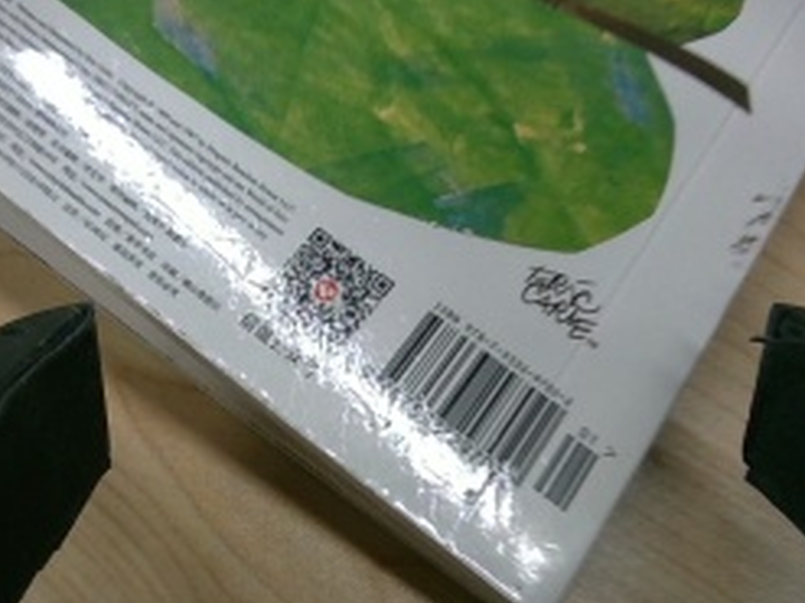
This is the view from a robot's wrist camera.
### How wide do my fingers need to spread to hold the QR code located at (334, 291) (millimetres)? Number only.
14

